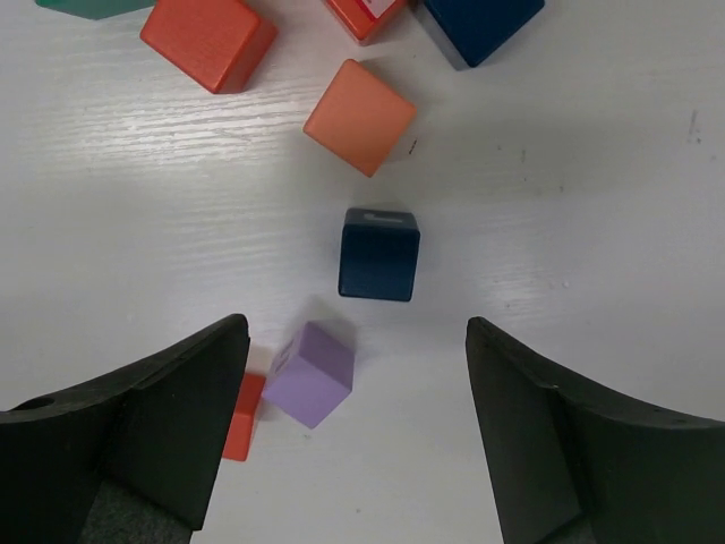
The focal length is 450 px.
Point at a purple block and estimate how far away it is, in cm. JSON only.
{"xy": [312, 375], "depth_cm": 19.2}
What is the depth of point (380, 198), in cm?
19.3
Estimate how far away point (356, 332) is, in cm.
21.8
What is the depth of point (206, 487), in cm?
11.4
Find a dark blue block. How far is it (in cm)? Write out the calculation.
Pixel: (380, 255)
Edge pixels: (375, 298), (383, 211)
Apparent size = √((383 - 375)² + (298 - 211)²) = 87 px
Physical size ≈ 3.6 cm
Distance = focal length · physical size / apparent size = 450 · 3.6 / 87 = 18.6 cm
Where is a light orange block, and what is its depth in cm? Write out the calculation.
Pixel: (360, 117)
Edge pixels: (324, 92), (397, 143)
Apparent size = √((397 - 324)² + (143 - 92)²) = 89 px
Physical size ≈ 3.0 cm
Distance = focal length · physical size / apparent size = 450 · 3.0 / 89 = 15.2 cm
